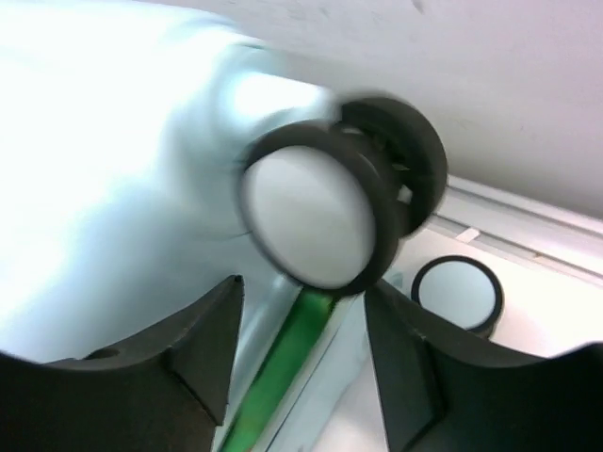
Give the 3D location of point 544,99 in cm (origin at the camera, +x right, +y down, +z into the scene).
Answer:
(15.1, -8.4, 23.5)

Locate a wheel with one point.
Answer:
(315, 221)

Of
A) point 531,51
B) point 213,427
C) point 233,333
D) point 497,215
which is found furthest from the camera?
point 497,215

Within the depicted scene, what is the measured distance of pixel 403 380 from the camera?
92 mm

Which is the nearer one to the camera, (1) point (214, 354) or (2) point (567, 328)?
(1) point (214, 354)

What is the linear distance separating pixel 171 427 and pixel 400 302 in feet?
0.23

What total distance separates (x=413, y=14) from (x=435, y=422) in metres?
0.26

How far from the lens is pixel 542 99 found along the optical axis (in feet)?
0.77

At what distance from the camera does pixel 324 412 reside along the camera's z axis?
27.1cm

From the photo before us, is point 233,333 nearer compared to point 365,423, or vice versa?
point 233,333

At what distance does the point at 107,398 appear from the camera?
0.165ft

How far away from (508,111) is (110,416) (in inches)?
11.17

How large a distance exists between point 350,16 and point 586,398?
0.30 m

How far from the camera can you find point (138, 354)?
0.241 ft

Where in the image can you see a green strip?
(283, 367)

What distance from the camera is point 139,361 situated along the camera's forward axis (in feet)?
0.22

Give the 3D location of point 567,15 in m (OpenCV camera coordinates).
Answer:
(0.141, -0.117, 0.200)

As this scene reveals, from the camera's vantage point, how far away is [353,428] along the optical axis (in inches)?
10.67

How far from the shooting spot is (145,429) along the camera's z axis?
0.06 m
